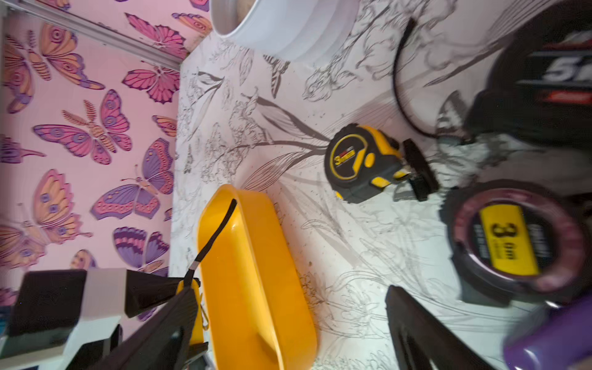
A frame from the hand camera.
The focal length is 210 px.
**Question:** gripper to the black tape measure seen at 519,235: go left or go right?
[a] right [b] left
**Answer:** a

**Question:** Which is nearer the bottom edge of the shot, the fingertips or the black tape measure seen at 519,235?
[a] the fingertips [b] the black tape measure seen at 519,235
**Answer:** a

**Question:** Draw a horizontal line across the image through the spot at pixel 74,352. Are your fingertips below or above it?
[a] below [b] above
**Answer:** b

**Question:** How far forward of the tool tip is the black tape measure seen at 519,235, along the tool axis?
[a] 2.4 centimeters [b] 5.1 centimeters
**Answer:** a

